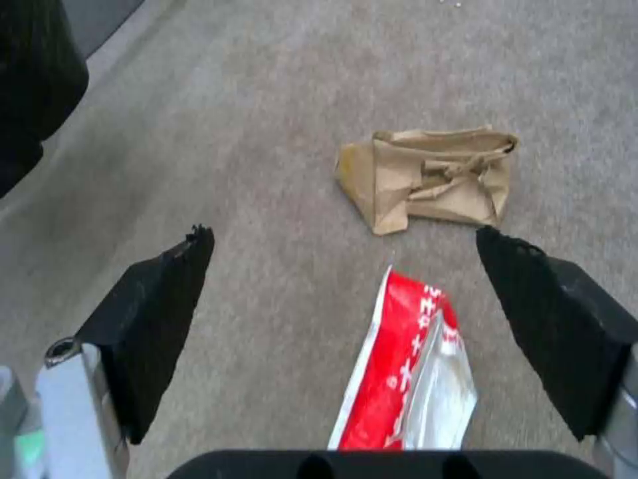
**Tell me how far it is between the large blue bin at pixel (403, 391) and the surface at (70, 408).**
I can't spot any large blue bin.

**In this picture, how far from the camera is the crumpled tan paper?**
0.334 metres or so.

